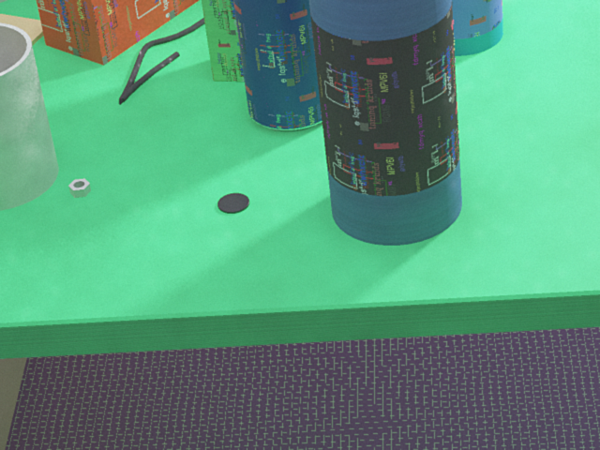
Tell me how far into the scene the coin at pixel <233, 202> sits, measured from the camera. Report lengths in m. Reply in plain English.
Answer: Its depth is about 1.19 metres.
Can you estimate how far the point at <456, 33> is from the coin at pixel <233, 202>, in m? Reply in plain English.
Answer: It comes to 0.24 metres.
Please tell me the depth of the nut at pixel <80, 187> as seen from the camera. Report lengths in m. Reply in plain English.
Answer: It's roughly 1.21 metres from the lens.
